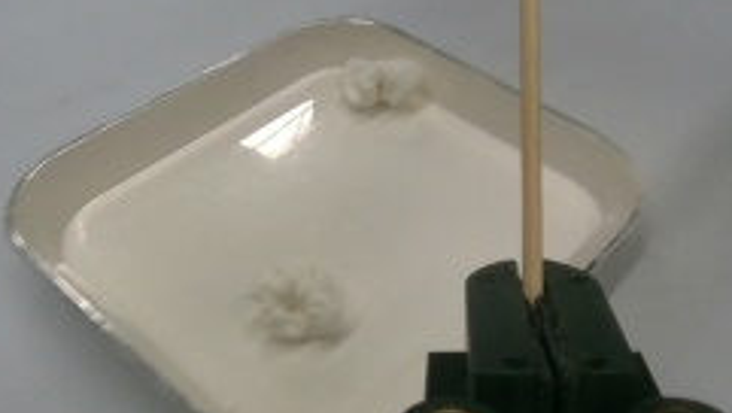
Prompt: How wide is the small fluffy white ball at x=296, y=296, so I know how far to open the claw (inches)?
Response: 0.9 inches, roughly.

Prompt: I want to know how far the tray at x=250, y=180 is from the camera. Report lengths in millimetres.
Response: Its depth is about 222 millimetres.

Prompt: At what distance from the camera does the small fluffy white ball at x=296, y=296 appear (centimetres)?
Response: Somewhere near 17.8 centimetres.

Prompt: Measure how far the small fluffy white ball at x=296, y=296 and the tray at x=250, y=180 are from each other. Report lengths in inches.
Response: Around 2.5 inches.

